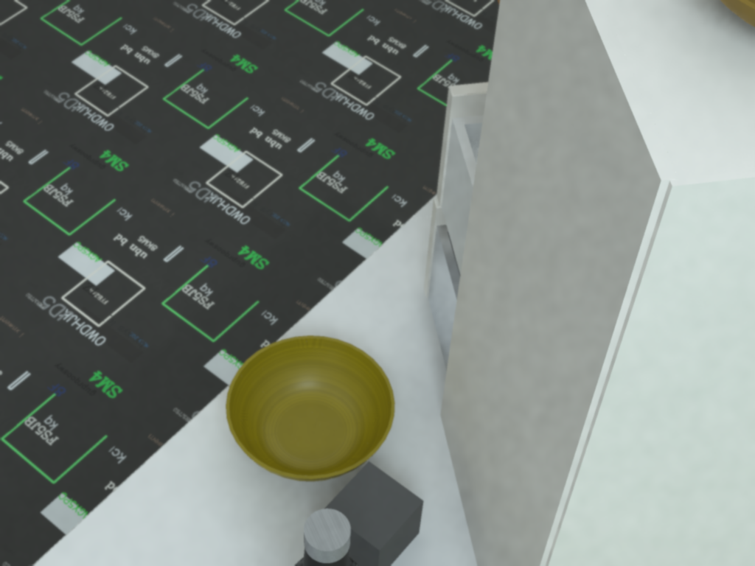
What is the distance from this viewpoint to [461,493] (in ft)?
3.566

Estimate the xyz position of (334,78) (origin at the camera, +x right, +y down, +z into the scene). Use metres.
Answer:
(-0.077, -0.365, 2.284)

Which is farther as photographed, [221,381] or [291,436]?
[221,381]

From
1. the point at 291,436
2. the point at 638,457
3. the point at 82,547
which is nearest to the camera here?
the point at 638,457

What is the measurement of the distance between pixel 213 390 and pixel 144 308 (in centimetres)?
18.6

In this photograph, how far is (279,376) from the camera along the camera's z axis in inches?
44.90

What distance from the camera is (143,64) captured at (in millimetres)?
2287

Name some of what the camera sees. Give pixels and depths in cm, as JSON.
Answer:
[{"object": "bowl", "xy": [310, 407], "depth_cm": 114.0}]

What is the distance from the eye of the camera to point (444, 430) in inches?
44.70

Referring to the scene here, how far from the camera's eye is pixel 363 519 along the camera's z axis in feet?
3.335

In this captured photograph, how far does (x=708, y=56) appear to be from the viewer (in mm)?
597

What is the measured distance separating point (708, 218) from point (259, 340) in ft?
4.603

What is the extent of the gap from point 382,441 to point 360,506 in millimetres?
69

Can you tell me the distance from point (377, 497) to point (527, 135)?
39.1 cm

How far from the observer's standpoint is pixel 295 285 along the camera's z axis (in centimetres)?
199.5

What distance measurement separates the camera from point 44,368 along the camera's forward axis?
6.181 feet

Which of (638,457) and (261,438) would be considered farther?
(261,438)

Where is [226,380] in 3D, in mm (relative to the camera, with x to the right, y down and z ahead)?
(-221, 143, 1883)
